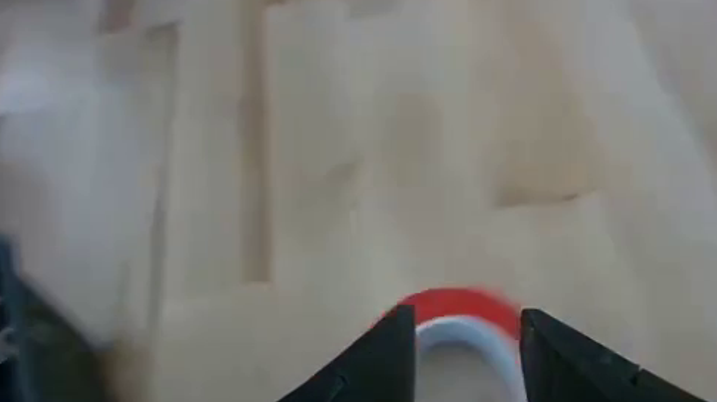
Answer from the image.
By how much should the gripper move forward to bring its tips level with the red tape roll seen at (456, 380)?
Still 1.8 in.
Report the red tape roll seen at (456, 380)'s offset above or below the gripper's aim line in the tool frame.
Move 1.8 in down.
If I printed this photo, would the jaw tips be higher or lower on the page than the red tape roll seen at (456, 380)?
In the photo, the jaw tips appear higher than the red tape roll seen at (456, 380).
